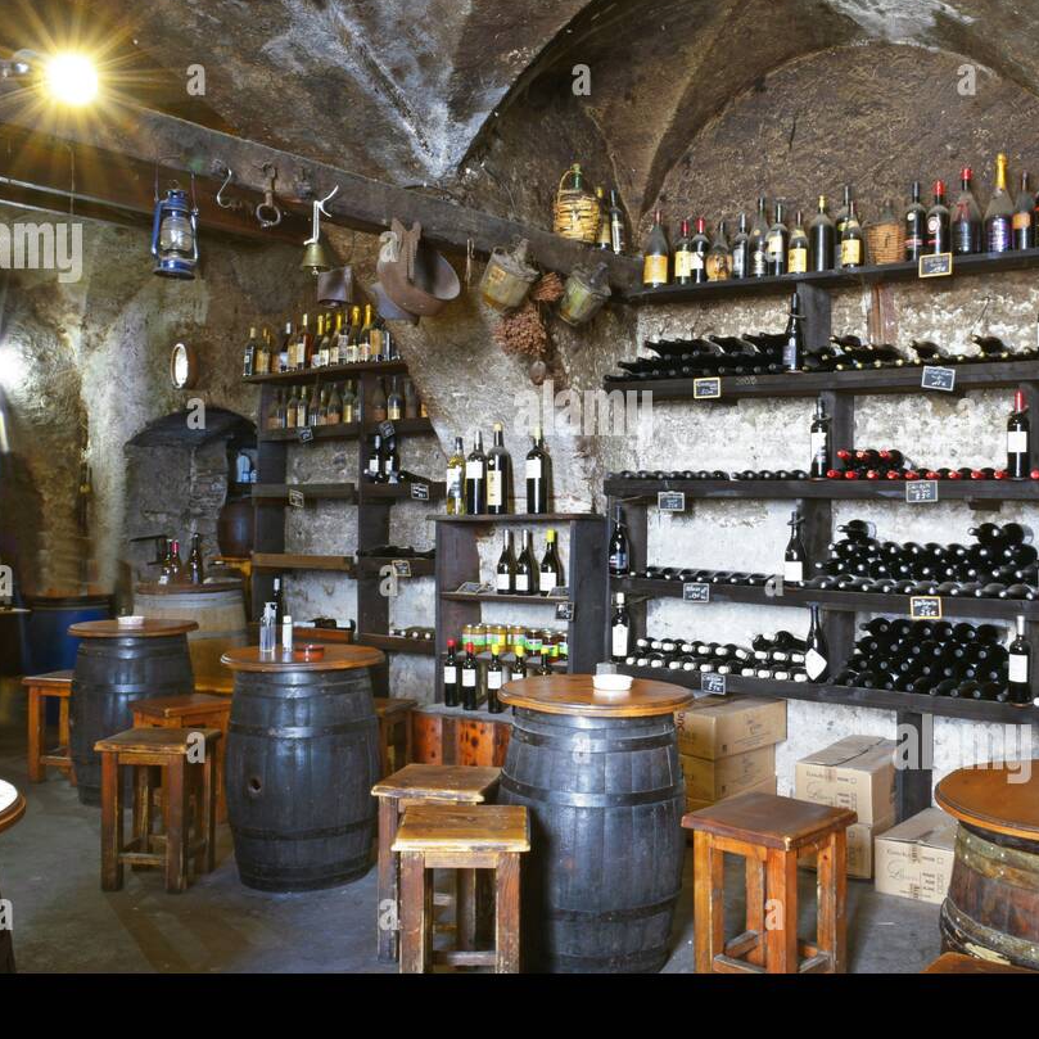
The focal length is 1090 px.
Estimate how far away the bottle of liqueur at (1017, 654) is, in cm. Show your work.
Endpoints: (1019, 616), (1018, 704)
True size ≈ 34.9 cm
Size in pixels = √((1019 - 1018)² + (704 - 616)²) = 88 px
Depth = focal length × true size / size in pixels = 1090 × 34.9 / 88 = 432.3 cm
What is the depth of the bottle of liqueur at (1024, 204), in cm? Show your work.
Endpoints: (1023, 168), (1022, 251)
True size ≈ 34.6 cm
Size in pixels = √((1023 - 1022)² + (251 - 168)²) = 83 px
Depth = focal length × true size / size in pixels = 1090 × 34.6 / 83 = 454.4 cm
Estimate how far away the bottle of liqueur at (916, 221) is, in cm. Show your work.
Endpoints: (915, 182), (915, 260)
True size ≈ 34.6 cm
Size in pixels = 260 - 182 = 78 px
Depth = focal length × true size / size in pixels = 1090 × 34.6 / 78 = 483.5 cm
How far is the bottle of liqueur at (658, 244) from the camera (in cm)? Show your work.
Endpoints: (658, 210), (654, 288)
True size ≈ 39.2 cm
Size in pixels = √((658 - 654)² + (288 - 210)²) = 78 px
Depth = focal length × true size / size in pixels = 1090 × 39.2 / 78 = 547.8 cm
